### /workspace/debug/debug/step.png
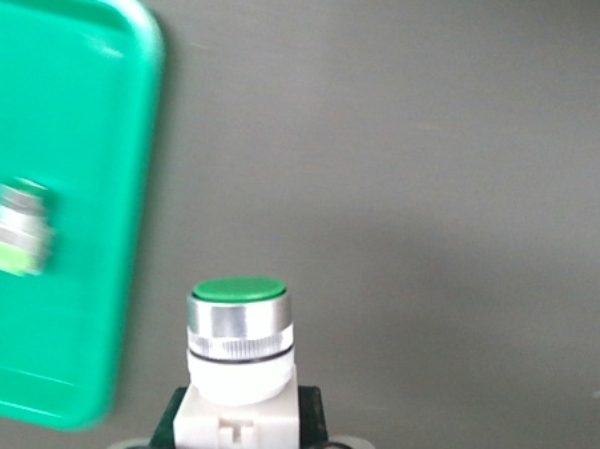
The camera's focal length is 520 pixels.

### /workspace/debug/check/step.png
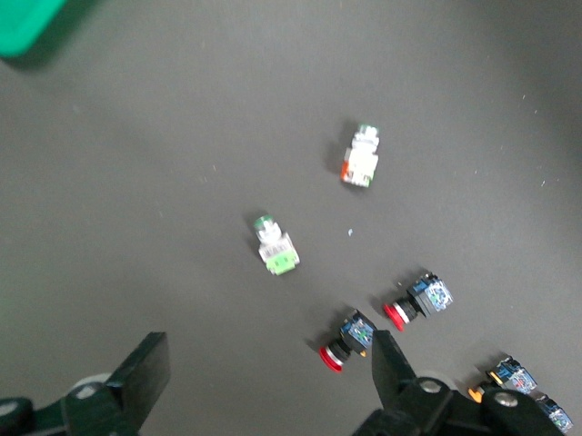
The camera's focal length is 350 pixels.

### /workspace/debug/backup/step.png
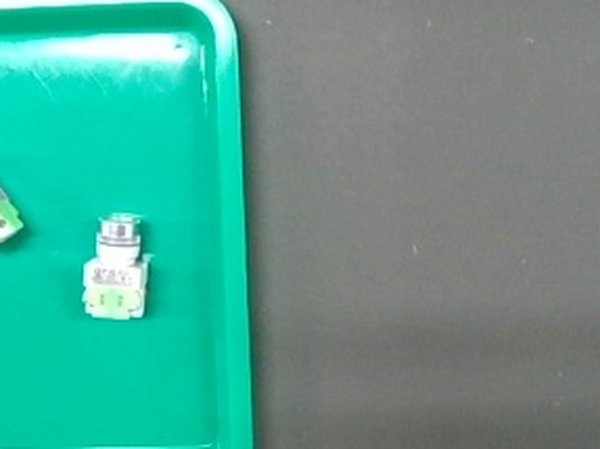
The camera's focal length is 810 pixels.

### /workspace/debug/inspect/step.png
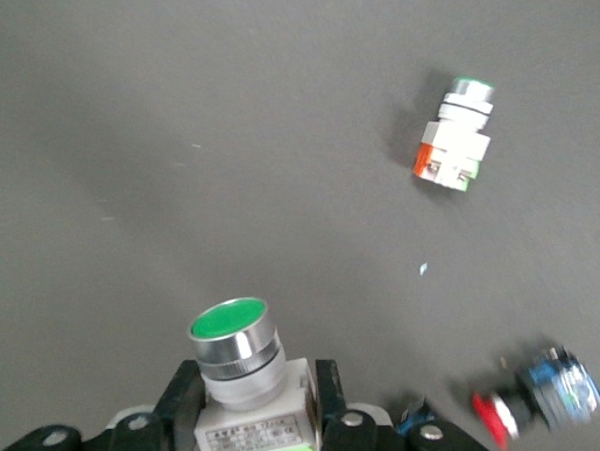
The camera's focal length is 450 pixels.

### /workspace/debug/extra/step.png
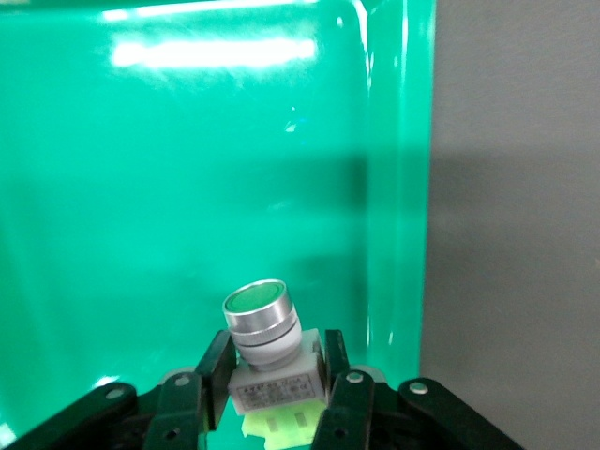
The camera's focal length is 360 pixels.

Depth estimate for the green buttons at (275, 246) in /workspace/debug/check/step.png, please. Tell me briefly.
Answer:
Estimated at 0.404 metres.
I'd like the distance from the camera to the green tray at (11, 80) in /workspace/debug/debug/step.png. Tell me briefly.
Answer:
0.364 metres.
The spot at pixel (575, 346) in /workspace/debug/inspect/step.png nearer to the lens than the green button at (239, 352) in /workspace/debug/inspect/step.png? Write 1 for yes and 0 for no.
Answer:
0
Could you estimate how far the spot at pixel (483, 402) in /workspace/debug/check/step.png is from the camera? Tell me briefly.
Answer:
Close to 0.098 metres.
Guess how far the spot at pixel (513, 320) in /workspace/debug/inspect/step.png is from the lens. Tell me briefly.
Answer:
Roughly 0.322 metres from the viewpoint.
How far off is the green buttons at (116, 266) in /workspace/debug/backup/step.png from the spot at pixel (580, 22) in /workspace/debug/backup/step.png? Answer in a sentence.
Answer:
They're about 0.334 metres apart.
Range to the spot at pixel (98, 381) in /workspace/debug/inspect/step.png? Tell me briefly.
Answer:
Roughly 0.357 metres.
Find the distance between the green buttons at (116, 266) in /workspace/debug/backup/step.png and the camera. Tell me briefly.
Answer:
Roughly 0.514 metres.
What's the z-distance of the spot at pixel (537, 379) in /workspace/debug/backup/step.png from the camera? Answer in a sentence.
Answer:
The camera is 0.554 metres from the spot at pixel (537, 379) in /workspace/debug/backup/step.png.
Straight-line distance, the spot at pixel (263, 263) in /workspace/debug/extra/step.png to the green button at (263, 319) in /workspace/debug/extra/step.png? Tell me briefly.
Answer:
~0.081 metres
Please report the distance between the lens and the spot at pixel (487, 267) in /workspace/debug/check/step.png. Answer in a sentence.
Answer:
The camera is 0.444 metres from the spot at pixel (487, 267) in /workspace/debug/check/step.png.
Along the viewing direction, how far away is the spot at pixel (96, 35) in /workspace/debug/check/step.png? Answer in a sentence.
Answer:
The depth is 0.371 metres.
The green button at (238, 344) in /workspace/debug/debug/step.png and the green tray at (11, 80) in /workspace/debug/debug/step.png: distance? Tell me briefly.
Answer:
Best guess: 0.333 metres.
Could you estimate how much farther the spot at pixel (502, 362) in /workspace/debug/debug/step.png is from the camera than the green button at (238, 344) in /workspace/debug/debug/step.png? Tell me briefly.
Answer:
Roughly 0.272 metres farther from the camera.
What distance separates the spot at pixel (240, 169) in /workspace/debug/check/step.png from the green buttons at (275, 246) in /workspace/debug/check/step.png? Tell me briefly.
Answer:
Straight line: 0.098 metres.
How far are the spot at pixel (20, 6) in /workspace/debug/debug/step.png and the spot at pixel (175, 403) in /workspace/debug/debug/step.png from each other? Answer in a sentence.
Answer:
That's roughly 0.328 metres.
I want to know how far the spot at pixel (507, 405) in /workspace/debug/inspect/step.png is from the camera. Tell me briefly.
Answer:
About 0.313 metres.
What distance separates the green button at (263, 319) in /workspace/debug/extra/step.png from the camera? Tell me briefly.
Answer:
Roughly 0.135 metres.
